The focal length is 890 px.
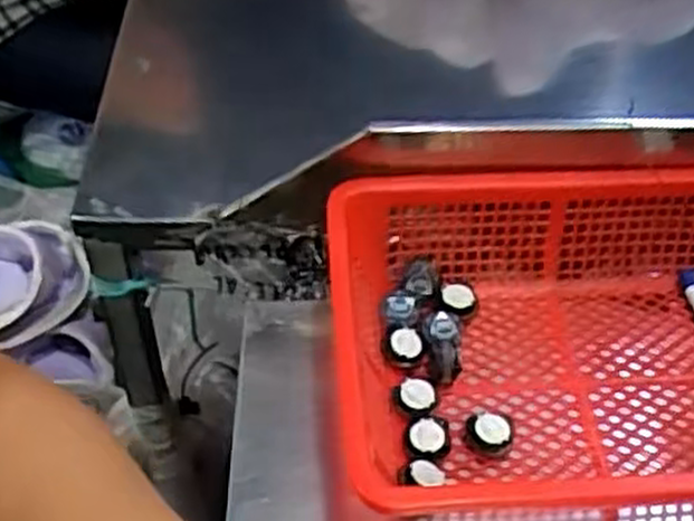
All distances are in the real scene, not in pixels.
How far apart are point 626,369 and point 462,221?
0.141 meters

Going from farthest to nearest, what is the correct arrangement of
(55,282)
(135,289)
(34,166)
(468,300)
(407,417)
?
(34,166) > (55,282) > (135,289) > (468,300) > (407,417)

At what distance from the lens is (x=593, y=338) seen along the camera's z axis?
0.586 metres

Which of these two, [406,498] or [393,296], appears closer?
[406,498]

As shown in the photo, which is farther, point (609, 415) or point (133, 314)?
point (133, 314)

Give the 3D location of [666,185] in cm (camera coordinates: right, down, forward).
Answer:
(21.0, -5.0, 58.5)

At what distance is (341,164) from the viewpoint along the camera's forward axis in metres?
0.589

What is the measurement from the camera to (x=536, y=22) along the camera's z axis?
0.932m

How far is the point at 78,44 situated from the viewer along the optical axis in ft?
3.390

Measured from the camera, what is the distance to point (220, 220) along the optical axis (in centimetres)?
62.3

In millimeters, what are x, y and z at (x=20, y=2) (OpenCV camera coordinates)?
(-402, -318, 1095)

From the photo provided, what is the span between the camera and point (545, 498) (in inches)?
16.88

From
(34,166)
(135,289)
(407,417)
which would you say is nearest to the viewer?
(407,417)

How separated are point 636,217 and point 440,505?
27.2 centimetres

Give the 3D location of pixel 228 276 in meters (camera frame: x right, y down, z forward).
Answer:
(-0.087, 0.012, 0.650)

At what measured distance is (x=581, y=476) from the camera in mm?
435

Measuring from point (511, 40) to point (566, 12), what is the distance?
0.204 feet

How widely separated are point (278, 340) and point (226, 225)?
10.3 centimetres

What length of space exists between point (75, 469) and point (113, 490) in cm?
2.2

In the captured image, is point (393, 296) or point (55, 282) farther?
point (55, 282)

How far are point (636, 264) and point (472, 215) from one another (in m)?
0.125

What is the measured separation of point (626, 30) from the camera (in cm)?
94.5

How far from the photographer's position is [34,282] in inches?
40.79
